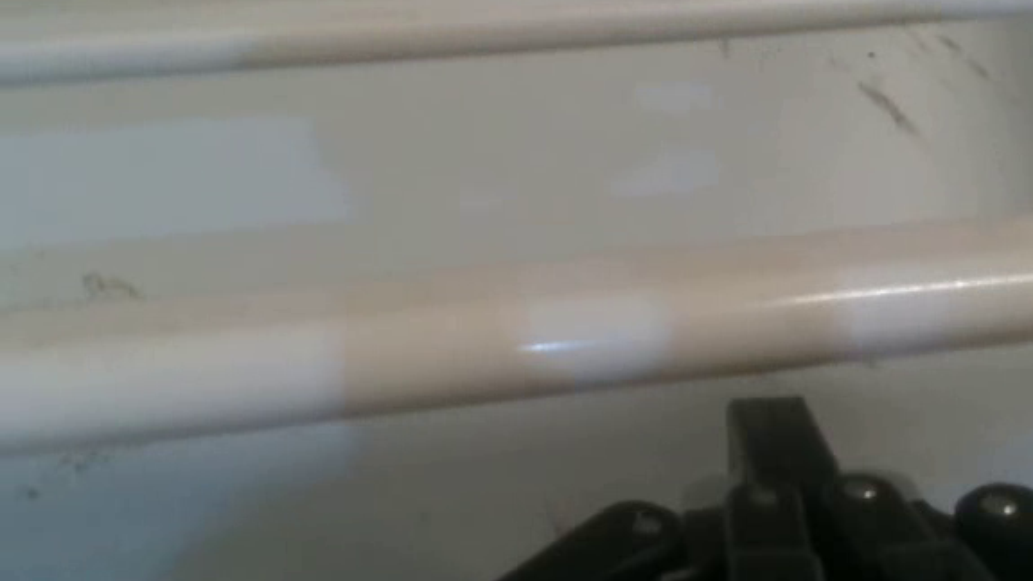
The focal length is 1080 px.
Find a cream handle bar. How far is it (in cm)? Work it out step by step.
Position in the image: (575, 326)
Edges: (568, 261), (580, 384)
Apparent size = sqrt((580 - 568)**2 + (384 - 261)**2) = 124 px
True size ~ 1.8 cm
Distance = focal length * true size / apparent size = 1080 * 1.8 / 124 = 15.7 cm
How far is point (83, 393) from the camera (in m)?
0.142
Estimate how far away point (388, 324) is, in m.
0.148
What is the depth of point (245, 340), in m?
0.145
